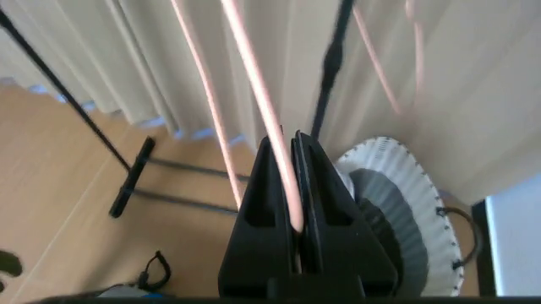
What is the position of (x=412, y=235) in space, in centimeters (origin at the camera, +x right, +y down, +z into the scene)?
(40.4, 23.6, 76.8)

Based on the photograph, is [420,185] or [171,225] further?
[171,225]

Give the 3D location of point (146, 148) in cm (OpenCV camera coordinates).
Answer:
(-52.9, -1.2, 119.7)

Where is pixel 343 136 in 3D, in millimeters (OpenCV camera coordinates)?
(264, -51, 968)

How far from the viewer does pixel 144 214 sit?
3.545ft

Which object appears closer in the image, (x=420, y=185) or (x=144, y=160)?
(x=420, y=185)

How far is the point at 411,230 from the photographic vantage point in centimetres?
77.3

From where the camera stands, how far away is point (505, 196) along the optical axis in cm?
94.3

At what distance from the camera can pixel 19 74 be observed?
1.121 metres

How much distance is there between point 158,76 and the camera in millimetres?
951

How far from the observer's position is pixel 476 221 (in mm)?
1043

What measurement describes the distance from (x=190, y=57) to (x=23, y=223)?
921mm

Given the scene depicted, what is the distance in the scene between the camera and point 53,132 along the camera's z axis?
1240 millimetres

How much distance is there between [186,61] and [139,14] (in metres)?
0.213

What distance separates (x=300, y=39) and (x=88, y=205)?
3.343 ft

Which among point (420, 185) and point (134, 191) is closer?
point (420, 185)

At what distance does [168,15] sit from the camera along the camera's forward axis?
798mm

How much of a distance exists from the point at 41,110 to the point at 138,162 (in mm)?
588

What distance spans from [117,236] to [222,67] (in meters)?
0.745

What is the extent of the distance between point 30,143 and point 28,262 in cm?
51.8

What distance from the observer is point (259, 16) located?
73.5cm
